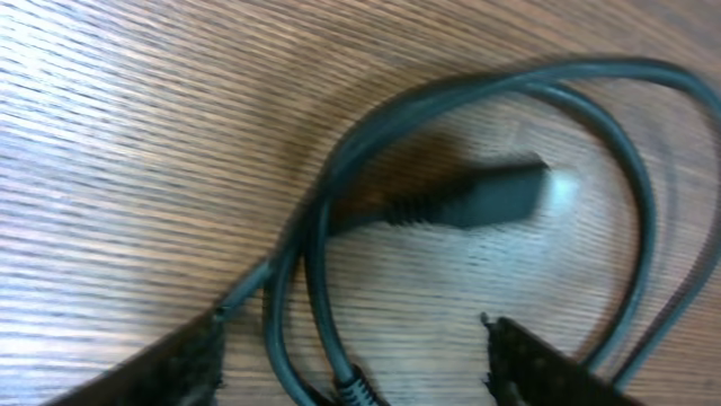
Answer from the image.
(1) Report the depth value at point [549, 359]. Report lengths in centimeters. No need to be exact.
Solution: around 7 cm
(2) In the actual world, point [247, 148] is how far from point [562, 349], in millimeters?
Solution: around 148 mm
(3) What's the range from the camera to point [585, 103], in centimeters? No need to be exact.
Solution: around 12 cm
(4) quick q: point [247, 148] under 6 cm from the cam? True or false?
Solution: false
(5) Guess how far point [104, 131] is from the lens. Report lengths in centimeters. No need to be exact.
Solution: around 8 cm
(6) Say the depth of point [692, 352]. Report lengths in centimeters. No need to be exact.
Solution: around 19 cm
